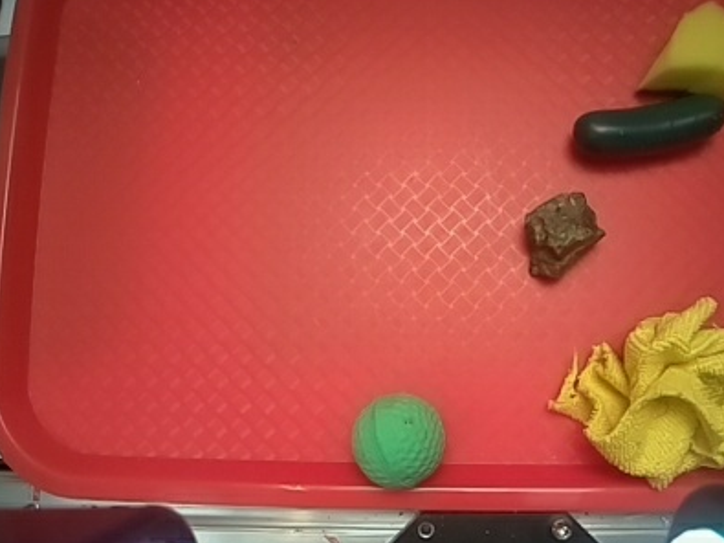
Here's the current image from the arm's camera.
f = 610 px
how wide the green ball is?
a) 24 mm
b) 14 mm
c) 39 mm
d) 65 mm
c) 39 mm
Range to the yellow cloth?
a) 113 mm
b) 382 mm
c) 169 mm
d) 254 mm
d) 254 mm
For this image, determine the depth of the yellow sponge block.
a) 57 mm
b) 266 mm
c) 123 mm
b) 266 mm
